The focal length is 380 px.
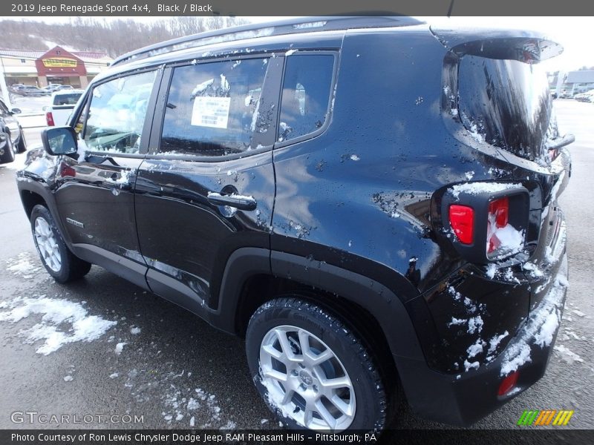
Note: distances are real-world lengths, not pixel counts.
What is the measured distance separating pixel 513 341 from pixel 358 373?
2.10 ft

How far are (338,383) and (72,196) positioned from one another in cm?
260

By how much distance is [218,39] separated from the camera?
2279mm

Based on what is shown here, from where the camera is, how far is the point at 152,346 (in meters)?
2.80

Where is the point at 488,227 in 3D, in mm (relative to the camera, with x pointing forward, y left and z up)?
(1390, -695, -17)

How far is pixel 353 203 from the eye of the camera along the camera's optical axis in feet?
5.08

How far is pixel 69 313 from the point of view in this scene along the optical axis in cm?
325

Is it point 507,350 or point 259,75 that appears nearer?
point 507,350

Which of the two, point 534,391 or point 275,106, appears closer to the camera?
point 275,106

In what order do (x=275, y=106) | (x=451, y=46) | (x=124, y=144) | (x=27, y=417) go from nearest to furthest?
1. (x=451, y=46)
2. (x=275, y=106)
3. (x=27, y=417)
4. (x=124, y=144)

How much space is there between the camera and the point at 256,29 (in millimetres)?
2129

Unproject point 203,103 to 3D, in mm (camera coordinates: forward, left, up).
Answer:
(2211, 541, 687)

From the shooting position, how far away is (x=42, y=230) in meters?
3.78

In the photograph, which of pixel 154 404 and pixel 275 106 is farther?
pixel 154 404

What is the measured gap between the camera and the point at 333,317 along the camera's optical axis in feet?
5.58

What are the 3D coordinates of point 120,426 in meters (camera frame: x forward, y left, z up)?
(2.15, 0.99, -1.14)

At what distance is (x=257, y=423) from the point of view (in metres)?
2.14

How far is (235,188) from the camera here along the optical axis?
6.29 feet

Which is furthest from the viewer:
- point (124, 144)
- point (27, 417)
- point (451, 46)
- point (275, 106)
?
point (124, 144)

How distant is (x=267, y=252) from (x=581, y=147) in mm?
13446

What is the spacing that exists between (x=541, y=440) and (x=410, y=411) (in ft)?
2.12

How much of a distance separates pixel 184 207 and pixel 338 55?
45.9 inches

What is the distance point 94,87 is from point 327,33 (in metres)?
2.27
